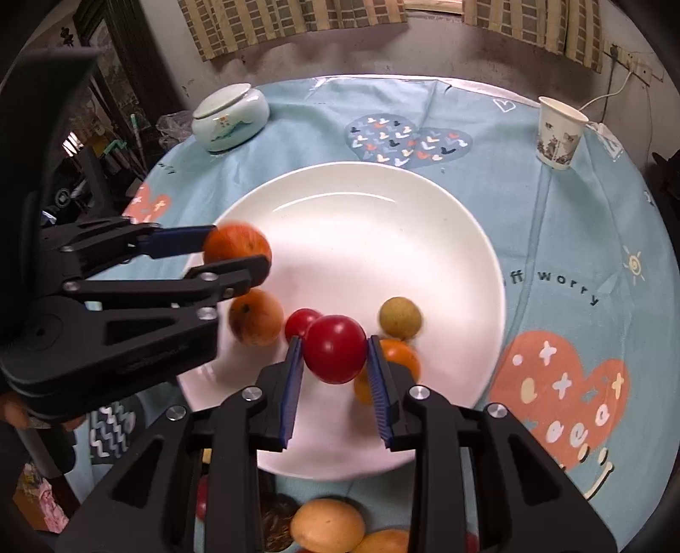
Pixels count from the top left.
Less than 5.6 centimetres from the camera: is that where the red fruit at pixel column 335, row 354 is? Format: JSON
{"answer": false}

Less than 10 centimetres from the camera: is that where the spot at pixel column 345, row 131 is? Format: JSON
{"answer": false}

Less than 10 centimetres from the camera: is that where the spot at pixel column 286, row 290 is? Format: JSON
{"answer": false}

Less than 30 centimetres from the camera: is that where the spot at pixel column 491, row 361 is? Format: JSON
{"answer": true}

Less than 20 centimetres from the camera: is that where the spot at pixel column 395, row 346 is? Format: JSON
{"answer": true}

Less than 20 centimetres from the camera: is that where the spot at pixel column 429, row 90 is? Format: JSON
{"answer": false}

